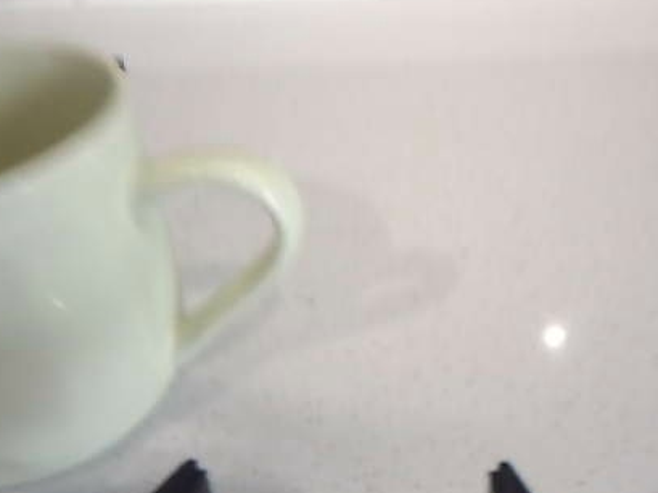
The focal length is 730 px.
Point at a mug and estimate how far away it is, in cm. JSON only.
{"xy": [20, 273], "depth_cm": 14.9}
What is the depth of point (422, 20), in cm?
43.8
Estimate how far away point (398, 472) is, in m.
0.19
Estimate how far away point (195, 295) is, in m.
0.24
